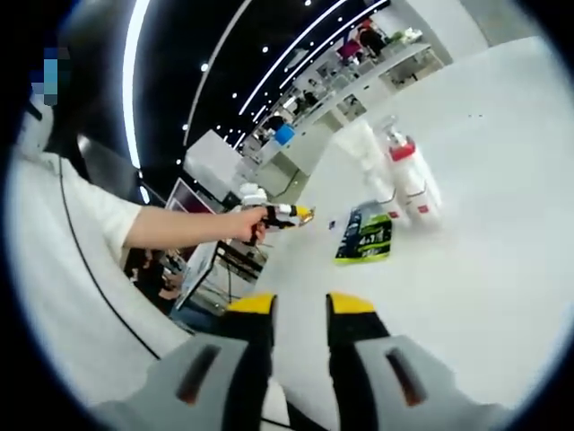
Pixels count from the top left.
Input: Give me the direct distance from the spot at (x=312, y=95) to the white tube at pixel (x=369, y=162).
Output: 5.5 m or so.
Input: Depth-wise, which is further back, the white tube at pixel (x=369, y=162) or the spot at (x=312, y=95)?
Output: Probably the spot at (x=312, y=95).
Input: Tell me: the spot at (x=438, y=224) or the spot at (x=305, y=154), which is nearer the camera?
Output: Looks like the spot at (x=438, y=224).
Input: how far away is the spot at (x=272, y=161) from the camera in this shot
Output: Somewhere near 3.9 m.
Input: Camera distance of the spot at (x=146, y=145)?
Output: Looks like 2.5 m.
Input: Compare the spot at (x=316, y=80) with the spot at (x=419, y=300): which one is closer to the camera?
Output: The spot at (x=419, y=300) is the nearer one.
